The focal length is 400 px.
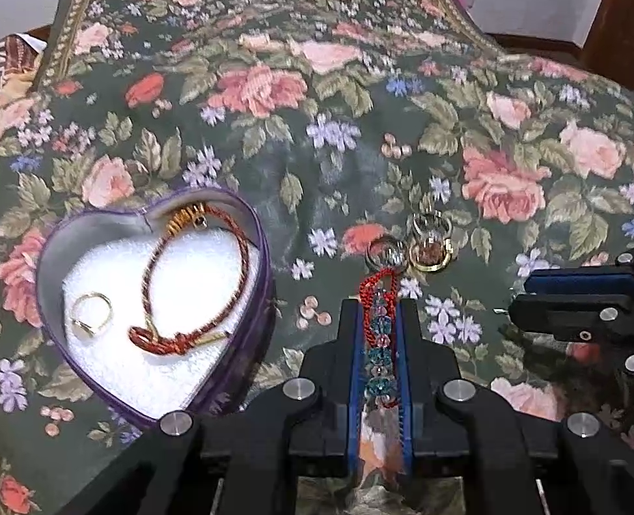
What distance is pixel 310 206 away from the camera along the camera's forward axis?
202mm

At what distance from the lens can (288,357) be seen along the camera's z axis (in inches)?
6.29

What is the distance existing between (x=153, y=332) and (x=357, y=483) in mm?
90

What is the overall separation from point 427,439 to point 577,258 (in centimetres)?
15.5

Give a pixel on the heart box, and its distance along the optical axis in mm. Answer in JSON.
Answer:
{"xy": [250, 346], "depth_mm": 148}

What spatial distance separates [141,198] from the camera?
0.204 m

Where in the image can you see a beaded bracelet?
(381,314)

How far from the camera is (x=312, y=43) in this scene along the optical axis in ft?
0.913

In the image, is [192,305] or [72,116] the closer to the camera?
[192,305]

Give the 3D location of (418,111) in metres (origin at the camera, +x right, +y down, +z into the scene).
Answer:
(0.062, -0.091, 0.231)

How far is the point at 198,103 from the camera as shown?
0.218 meters

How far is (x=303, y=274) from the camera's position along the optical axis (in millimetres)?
187

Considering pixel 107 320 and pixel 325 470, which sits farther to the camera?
pixel 107 320

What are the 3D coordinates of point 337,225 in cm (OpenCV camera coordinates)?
(1.0, -1.6, 20.1)

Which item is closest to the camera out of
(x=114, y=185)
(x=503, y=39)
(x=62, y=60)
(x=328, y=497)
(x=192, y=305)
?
(x=328, y=497)

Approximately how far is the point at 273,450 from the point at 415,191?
0.169m

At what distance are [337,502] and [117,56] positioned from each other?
50.0 centimetres

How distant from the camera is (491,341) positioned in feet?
0.544

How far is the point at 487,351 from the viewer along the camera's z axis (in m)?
0.163
